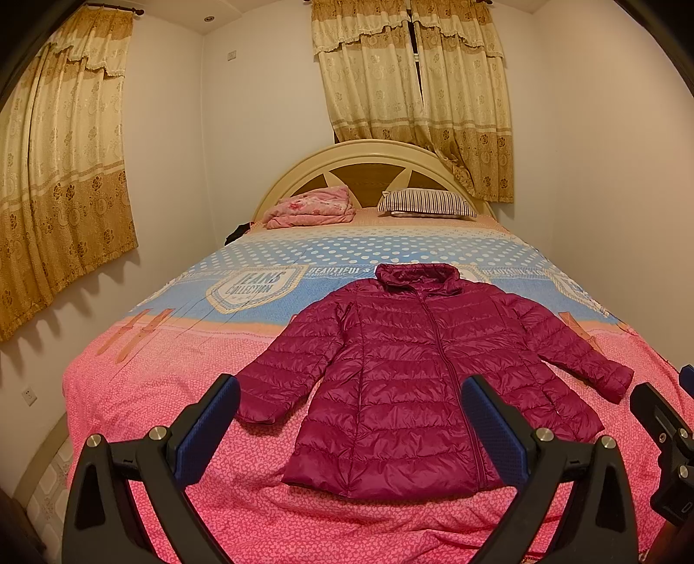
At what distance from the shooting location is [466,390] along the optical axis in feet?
0.32

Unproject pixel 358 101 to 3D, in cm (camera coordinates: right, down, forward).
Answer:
(6.7, -140.6, 153.5)

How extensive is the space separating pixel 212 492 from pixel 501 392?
0.42 meters

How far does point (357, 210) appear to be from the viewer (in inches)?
74.12

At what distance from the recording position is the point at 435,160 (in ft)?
5.36

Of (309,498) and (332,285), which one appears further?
(332,285)

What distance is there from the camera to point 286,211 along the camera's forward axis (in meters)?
1.56

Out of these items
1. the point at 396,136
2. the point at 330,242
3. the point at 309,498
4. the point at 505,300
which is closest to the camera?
the point at 309,498

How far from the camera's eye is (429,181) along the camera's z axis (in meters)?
1.71

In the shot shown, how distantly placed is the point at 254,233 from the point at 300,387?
1.33 metres

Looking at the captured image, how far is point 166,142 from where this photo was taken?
1.40 metres

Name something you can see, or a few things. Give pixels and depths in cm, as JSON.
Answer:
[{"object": "folded pink blanket", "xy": [312, 208], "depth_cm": 154.3}, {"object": "striped pillow", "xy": [425, 204], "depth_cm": 152.5}, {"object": "magenta quilted puffer jacket", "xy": [417, 373], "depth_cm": 38.0}, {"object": "bed", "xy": [182, 390], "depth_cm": 37.1}]

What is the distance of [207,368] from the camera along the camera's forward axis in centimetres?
43.2

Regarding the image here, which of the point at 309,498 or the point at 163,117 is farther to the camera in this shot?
the point at 163,117

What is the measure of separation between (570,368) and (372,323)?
1.278 ft

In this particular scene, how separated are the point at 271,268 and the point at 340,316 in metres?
0.48

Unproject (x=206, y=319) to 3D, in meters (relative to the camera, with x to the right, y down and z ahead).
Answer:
(-0.365, 0.056, 0.614)

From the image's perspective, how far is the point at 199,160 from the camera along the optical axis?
71.54 inches
